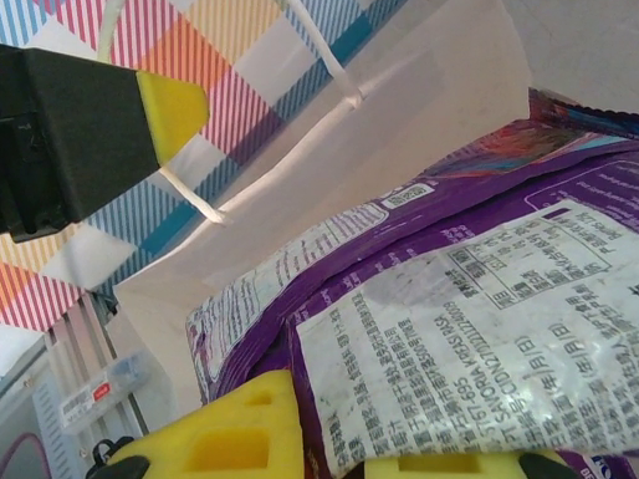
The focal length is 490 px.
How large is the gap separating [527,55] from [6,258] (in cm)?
61.5

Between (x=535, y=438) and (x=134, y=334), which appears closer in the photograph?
(x=535, y=438)

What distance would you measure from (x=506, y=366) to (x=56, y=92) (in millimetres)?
158

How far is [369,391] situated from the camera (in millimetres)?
74

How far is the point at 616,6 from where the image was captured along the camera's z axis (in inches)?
17.76

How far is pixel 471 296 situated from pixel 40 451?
676mm

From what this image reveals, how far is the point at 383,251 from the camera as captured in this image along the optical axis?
0.10 m

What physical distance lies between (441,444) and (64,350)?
683 millimetres

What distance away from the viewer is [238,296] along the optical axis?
0.11 metres

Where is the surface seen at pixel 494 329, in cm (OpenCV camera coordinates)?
(2.6, 1.3, 7.4)

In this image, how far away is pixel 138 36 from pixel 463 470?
53.1 centimetres

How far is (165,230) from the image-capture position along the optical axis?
677 mm

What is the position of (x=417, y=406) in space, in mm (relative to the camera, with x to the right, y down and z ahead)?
(14, 23, 69)

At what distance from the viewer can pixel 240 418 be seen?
7.4 cm

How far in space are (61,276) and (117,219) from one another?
0.341ft

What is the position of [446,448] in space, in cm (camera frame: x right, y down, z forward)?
(1.7, 2.7, 6.5)

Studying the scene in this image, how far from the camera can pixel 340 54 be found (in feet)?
2.15

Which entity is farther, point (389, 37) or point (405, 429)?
point (389, 37)

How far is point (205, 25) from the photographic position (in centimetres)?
52.5

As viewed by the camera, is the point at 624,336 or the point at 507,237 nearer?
the point at 624,336

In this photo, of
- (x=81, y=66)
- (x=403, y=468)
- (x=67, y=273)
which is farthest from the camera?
(x=67, y=273)

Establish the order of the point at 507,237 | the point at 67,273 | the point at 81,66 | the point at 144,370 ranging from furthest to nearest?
the point at 67,273 > the point at 144,370 > the point at 81,66 > the point at 507,237

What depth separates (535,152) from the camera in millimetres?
108
